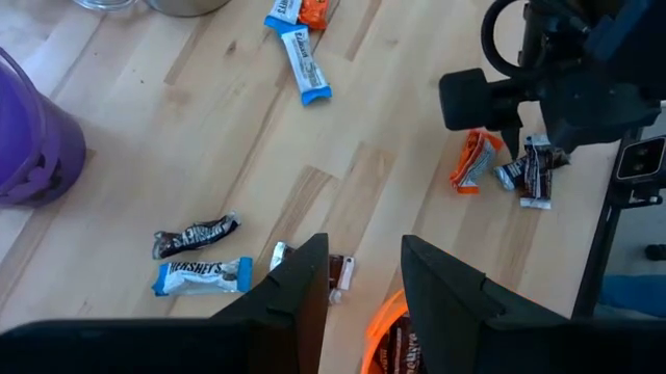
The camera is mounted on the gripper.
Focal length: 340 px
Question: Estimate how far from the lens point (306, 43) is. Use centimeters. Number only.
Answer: 36.1

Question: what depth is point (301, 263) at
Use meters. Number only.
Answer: 0.082

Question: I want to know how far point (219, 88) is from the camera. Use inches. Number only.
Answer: 14.2

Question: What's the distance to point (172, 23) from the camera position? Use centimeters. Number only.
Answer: 37.1

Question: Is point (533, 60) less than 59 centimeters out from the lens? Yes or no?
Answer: Yes

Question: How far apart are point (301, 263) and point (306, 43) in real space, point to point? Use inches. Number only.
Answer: 13.0

